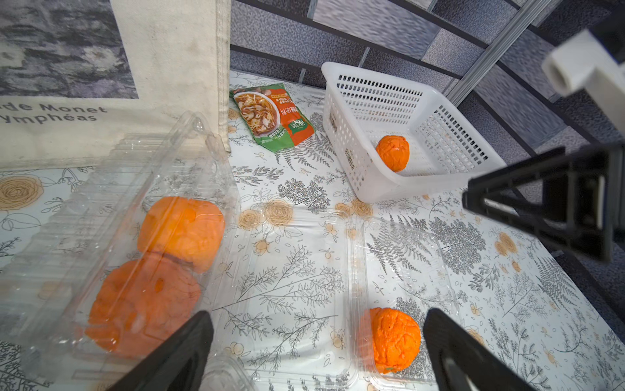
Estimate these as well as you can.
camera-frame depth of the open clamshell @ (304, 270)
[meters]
It's 0.27 m away.
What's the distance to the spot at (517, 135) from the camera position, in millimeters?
Close to 617 mm.
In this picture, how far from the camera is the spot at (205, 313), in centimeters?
It's 9 cm away.
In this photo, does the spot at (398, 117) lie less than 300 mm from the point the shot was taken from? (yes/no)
No
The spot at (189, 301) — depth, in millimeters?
181 mm.
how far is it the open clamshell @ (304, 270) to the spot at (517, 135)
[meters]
Roughly 0.72 m.
